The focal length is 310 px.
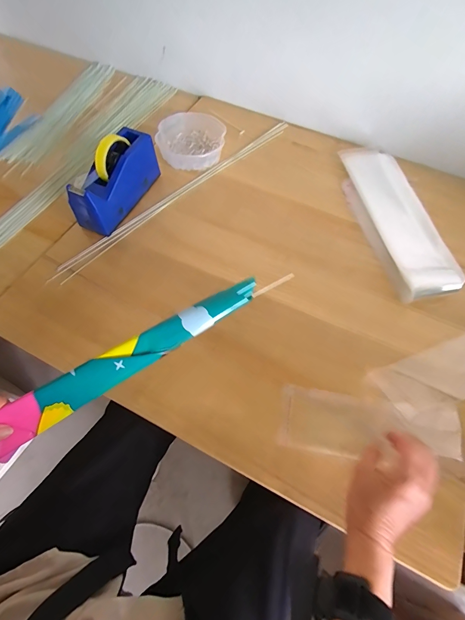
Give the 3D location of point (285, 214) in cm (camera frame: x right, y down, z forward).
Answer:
(11.2, -20.2, 64.8)

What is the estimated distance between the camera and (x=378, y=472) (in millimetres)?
330

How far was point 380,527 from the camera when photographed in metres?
0.308

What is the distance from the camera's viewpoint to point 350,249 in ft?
1.960

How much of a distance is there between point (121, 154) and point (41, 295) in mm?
299

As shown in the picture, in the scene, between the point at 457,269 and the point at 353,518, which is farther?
the point at 457,269

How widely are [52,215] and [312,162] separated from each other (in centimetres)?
58.9

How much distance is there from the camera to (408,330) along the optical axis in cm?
51.7

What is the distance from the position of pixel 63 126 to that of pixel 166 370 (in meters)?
0.719

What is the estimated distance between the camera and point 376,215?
62.4 cm

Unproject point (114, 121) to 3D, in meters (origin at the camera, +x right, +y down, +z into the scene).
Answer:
(-0.308, -0.492, 0.801)

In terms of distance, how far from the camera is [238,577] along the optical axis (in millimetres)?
369

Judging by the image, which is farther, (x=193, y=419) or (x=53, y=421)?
(x=193, y=419)

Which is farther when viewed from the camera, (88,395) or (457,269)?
(457,269)

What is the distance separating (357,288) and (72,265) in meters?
0.525

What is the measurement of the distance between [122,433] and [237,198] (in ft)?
1.626

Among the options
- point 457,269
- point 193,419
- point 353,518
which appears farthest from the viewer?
point 457,269

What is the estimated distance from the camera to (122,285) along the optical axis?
541 mm

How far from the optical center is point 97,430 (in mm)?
471

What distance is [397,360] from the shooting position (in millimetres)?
492

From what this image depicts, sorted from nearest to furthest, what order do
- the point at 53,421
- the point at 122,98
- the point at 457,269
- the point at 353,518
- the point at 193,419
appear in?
the point at 353,518 < the point at 53,421 < the point at 193,419 < the point at 457,269 < the point at 122,98

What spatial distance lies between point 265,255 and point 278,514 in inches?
16.53

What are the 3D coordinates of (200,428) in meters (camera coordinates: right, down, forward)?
(-0.046, 0.173, 0.446)
